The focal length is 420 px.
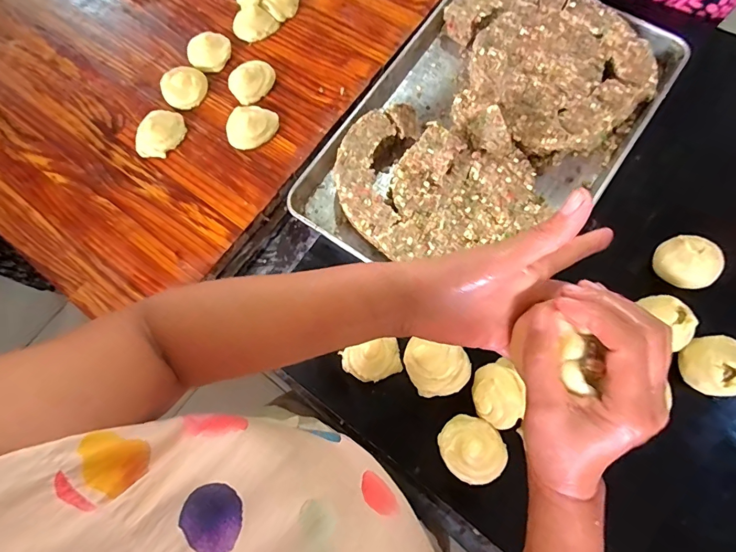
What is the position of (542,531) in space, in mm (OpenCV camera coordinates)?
(116, 169, 277)

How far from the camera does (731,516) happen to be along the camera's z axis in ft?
1.75

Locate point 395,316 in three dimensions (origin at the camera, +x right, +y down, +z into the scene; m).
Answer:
(0.018, 0.027, 0.277)

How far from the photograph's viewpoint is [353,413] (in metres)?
0.62

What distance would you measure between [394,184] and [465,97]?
0.19 m

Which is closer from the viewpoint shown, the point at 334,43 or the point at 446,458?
the point at 446,458

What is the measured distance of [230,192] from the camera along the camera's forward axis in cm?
69.3

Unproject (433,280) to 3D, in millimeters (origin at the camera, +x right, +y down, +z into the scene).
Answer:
(41, 3, 260)

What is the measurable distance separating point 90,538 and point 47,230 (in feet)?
2.34

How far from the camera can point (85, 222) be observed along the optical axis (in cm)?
70.9

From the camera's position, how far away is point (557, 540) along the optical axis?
269 millimetres

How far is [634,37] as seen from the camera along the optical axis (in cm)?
67.4

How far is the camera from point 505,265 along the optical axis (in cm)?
24.5

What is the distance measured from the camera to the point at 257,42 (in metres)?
0.79

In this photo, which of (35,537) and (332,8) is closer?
(35,537)

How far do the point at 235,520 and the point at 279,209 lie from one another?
54.2 centimetres

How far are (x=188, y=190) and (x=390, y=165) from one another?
34.4 centimetres

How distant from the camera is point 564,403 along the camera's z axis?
0.813 feet

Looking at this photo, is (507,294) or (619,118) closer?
(507,294)

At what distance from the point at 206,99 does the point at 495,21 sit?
0.53m

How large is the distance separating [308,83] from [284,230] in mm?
272

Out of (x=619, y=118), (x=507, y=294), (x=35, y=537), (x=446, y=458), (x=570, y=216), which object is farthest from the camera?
(x=619, y=118)

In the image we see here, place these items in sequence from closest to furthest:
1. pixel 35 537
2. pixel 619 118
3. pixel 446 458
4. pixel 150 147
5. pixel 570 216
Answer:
pixel 35 537 → pixel 570 216 → pixel 446 458 → pixel 619 118 → pixel 150 147
